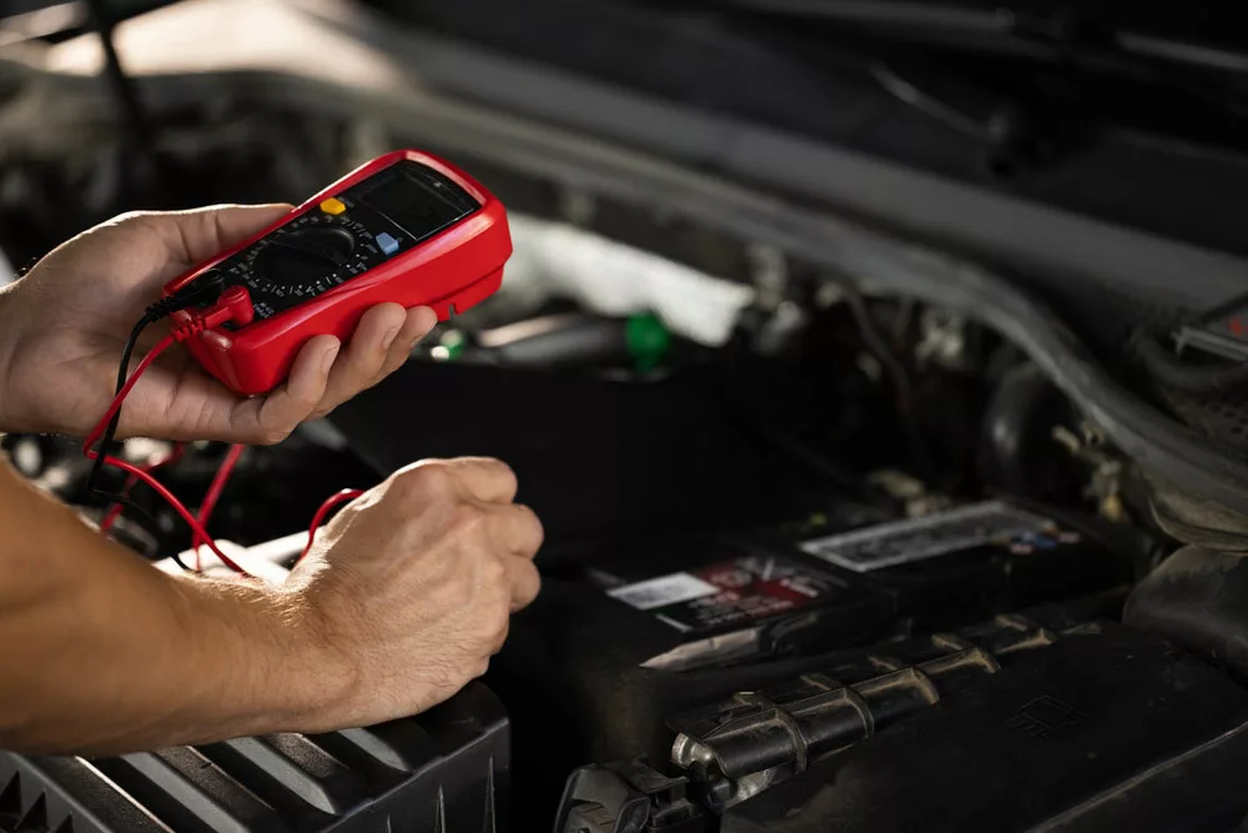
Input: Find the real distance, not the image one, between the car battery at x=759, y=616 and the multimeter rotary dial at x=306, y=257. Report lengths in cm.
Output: Measured in 3D, the distance from the car battery at x=759, y=616 to the multimeter rotary dial at x=306, y=257 is 23 cm.
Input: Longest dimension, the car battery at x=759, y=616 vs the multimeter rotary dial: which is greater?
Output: Measured along its longest side, the larger of the car battery at x=759, y=616 and the multimeter rotary dial is the car battery.
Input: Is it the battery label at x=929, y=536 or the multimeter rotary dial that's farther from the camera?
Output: Between the battery label at x=929, y=536 and the multimeter rotary dial, the object deeper in the scene is the battery label.
